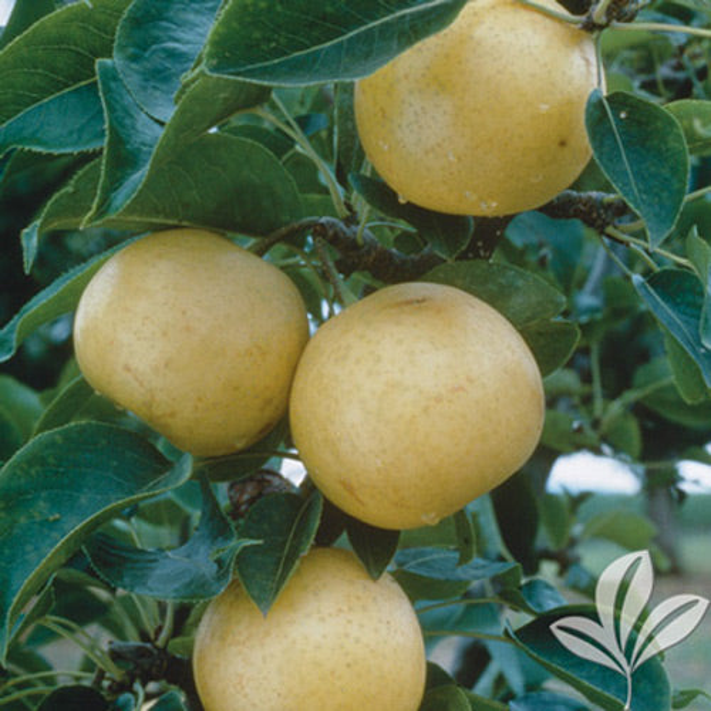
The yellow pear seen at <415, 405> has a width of 0.075 metres.
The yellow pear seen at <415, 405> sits 0.410 metres from the camera.
